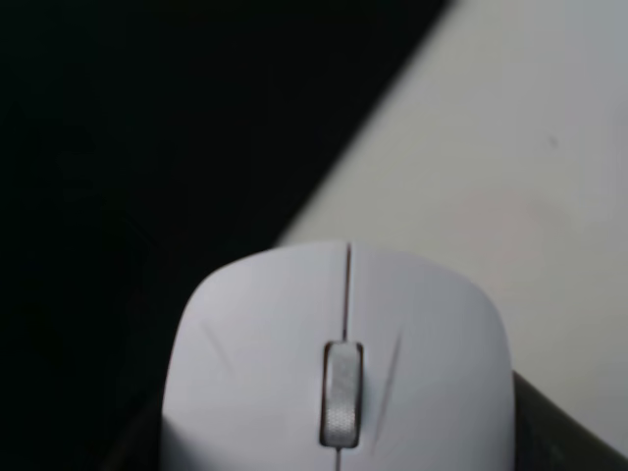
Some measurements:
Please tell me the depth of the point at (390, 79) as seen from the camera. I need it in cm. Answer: 22.0
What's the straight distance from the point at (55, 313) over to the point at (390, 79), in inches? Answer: 6.5
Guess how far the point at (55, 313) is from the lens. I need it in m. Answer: 0.253
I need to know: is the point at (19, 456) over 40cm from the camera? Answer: no
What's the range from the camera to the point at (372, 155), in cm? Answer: 22.9
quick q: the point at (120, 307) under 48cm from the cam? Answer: yes
